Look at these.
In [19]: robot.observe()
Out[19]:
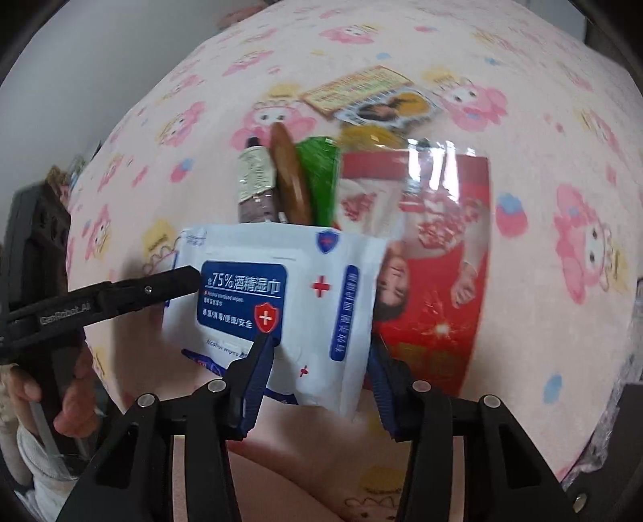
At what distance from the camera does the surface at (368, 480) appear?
4.6 in
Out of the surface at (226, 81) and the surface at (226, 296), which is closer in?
the surface at (226, 296)
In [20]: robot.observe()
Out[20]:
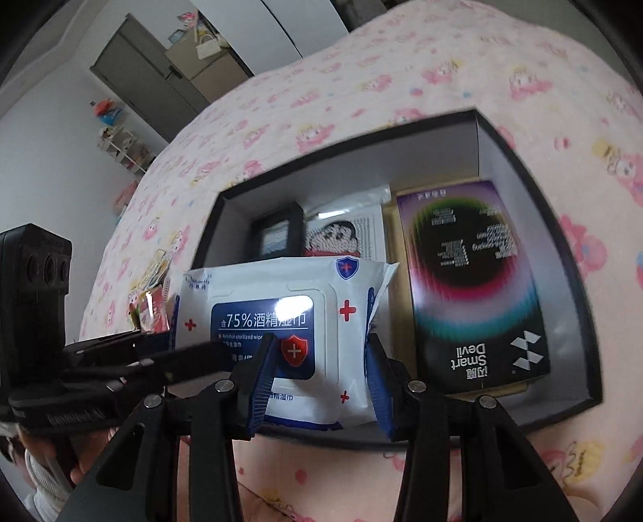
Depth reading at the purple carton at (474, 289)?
6.2 in
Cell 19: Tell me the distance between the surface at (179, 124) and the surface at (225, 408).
14.5 in
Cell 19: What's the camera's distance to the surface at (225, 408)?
2.7 in
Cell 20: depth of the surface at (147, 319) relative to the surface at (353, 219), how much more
5.3 in
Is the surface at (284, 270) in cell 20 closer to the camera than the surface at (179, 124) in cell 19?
yes
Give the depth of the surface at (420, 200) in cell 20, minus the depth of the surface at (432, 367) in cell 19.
3.7 in
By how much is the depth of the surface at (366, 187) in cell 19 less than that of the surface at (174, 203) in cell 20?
17.1 in
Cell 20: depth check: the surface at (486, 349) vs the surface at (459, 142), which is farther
the surface at (459, 142)
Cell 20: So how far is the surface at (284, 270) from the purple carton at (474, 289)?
5.4 in
